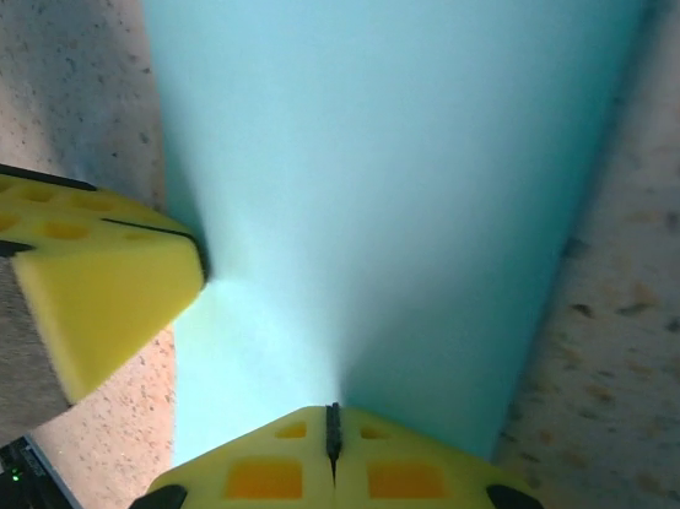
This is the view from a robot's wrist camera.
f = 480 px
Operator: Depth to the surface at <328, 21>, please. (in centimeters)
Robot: 7.4
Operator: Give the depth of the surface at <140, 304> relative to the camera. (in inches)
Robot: 4.1
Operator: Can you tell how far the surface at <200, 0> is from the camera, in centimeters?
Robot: 9.3
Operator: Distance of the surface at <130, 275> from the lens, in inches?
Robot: 4.0
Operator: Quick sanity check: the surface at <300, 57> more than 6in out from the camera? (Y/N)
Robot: N
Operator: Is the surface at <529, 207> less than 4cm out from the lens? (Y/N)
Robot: N
